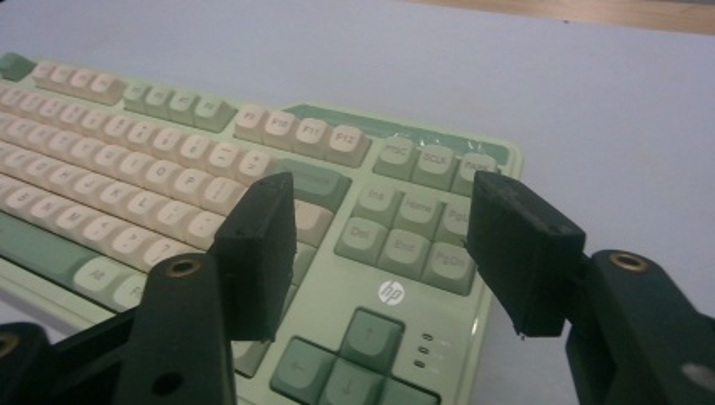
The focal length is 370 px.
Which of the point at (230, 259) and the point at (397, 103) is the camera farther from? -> the point at (397, 103)
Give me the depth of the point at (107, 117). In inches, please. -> ~8.4in
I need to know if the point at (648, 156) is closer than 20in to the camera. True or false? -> true
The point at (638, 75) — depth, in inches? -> ~9.9in
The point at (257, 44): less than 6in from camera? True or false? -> false
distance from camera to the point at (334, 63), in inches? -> ~11.5in
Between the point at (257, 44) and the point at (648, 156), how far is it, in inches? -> ~11.8in
